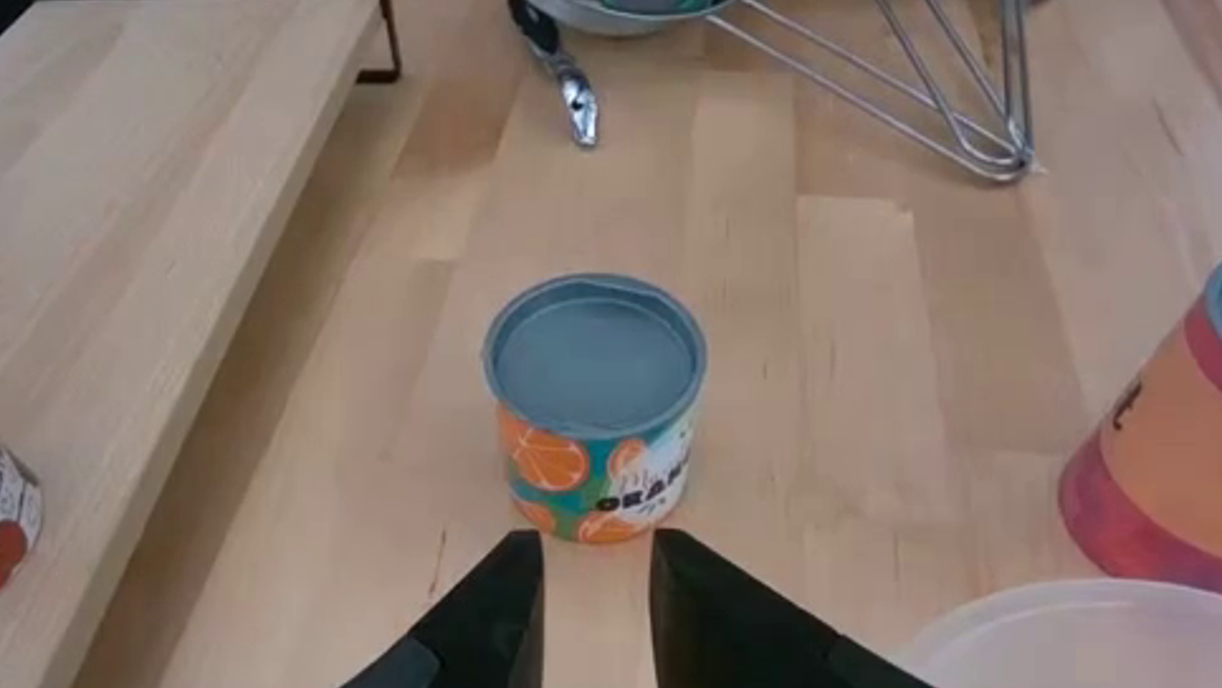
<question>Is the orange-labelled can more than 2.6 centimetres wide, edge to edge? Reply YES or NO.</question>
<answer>YES</answer>
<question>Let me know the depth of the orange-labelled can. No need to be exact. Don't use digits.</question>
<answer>twenty-two centimetres</answer>
